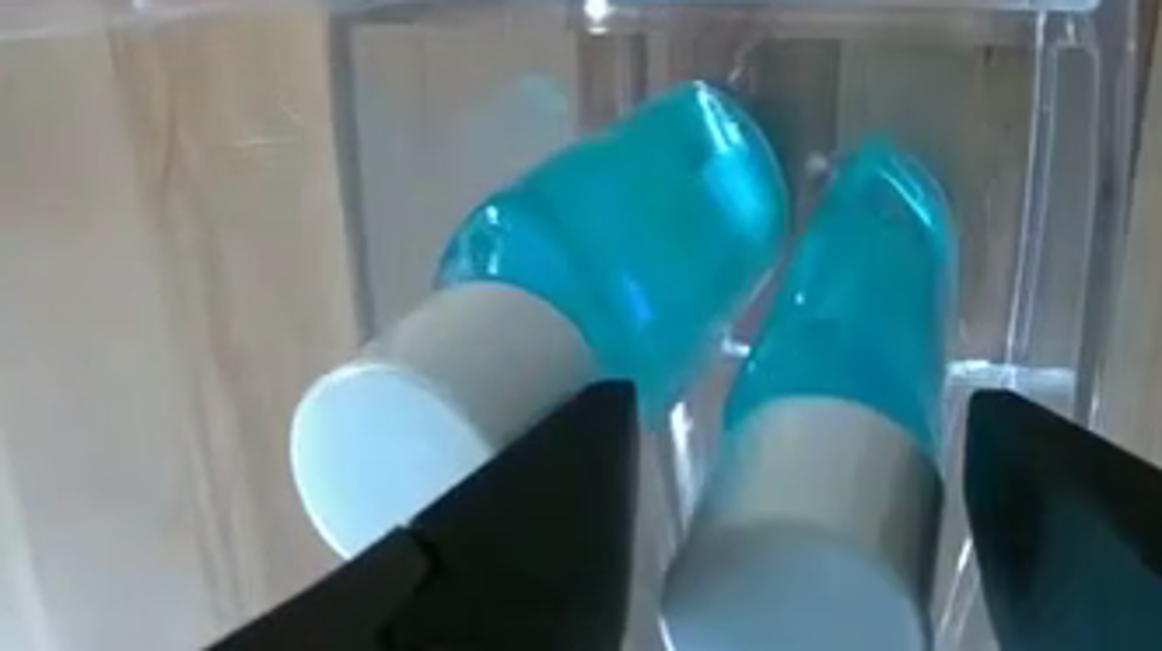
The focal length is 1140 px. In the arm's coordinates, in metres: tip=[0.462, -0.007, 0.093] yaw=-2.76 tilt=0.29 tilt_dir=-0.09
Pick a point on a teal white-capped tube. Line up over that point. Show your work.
Teal white-capped tube: at (820, 442)
Going straight down, the gripper lands at: (805, 456)
Error right in the picture ~ 0.004 m
Error up in the picture ~ 0.006 m
Picture right, in the arm's axes = (cos(yaw), sin(yaw)) = (cos(-2.76), sin(-2.76)) = (-0.928, -0.372)
Picture up, in the arm's axes = (-sin(yaw), cos(yaw)) = (0.372, -0.928)
Move = error right * picture right + error up * picture up = 0.004 * (-0.928, -0.372) + 0.006 * (0.372, -0.928) = (-0.001, -0.007) m
Goal = tip + move = (0.462, -0.007) + (-0.001, -0.007) = (0.461, -0.014) m
Length of the move = sqrt((-0.001)**2 + (-0.007)**2) = 0.007 m
Lined up already (within 0.02 m)? 0.007 < 0.02, so yes
